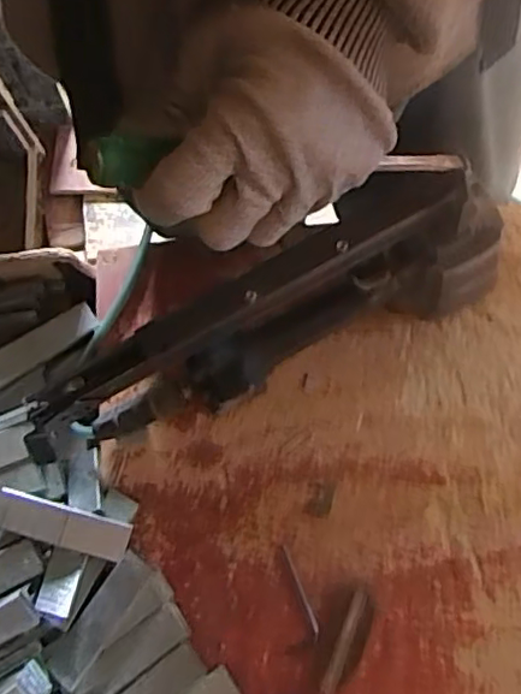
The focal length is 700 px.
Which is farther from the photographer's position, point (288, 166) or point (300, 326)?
point (300, 326)

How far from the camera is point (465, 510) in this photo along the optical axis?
56.1 cm

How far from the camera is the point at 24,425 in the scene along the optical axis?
558mm

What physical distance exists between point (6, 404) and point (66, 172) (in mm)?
787

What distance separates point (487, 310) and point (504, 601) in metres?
0.231

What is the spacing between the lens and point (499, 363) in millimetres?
590

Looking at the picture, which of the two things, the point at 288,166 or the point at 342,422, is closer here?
the point at 288,166

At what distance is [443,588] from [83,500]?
0.288 metres

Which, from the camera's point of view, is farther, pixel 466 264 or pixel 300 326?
pixel 300 326

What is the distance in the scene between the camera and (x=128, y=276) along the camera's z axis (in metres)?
0.607

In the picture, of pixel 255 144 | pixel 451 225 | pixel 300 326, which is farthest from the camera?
pixel 300 326

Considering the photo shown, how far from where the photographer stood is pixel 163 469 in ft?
1.875

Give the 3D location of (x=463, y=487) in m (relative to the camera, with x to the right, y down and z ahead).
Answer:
(0.162, 0.111, 0.564)

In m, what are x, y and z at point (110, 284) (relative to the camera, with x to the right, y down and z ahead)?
(-0.131, -0.055, 0.608)

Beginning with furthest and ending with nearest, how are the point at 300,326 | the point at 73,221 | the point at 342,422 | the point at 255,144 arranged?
the point at 73,221, the point at 342,422, the point at 300,326, the point at 255,144

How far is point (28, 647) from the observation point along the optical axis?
0.528m

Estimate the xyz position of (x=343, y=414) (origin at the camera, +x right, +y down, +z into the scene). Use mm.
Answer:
(68, 54, 578)

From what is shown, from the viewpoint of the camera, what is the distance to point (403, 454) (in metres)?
0.571

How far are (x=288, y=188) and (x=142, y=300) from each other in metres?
0.352

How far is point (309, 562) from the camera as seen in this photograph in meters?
0.553

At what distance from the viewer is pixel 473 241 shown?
449 millimetres

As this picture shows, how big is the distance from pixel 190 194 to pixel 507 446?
0.412 meters

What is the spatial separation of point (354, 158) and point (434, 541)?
37.2cm
